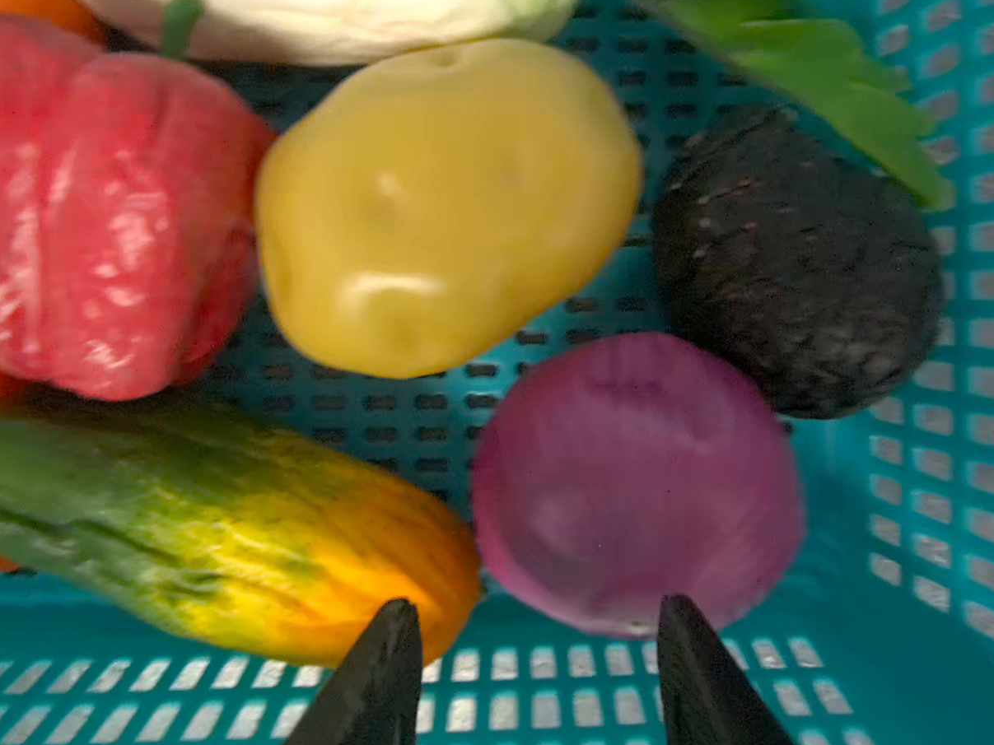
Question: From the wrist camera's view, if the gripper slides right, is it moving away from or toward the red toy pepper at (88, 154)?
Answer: Away from

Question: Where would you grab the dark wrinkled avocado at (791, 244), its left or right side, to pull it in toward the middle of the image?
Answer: Left

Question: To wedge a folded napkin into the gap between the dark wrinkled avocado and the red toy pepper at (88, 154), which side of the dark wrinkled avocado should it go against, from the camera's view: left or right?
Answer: Left

